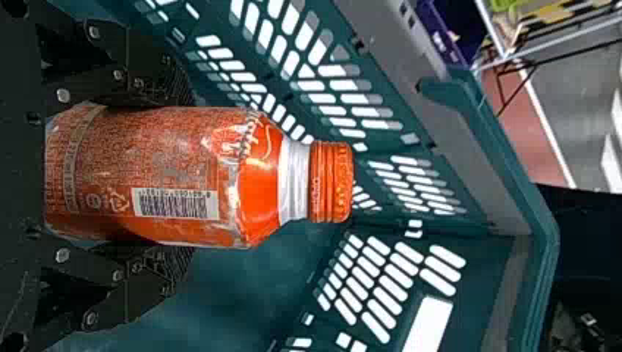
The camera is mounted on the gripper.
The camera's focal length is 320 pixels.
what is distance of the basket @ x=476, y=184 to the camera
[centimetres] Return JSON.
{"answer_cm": 23.7}
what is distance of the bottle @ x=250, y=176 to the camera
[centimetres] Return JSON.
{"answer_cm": 13.1}
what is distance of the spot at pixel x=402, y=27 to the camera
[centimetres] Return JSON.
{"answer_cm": 16.8}
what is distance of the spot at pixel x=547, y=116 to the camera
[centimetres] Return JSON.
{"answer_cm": 310.8}
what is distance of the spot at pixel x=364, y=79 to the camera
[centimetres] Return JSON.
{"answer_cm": 21.5}
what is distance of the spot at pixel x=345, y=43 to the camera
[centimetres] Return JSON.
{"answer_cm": 19.6}
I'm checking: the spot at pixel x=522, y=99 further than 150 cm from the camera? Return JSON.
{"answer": true}
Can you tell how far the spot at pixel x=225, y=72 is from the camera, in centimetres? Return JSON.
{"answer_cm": 29.7}
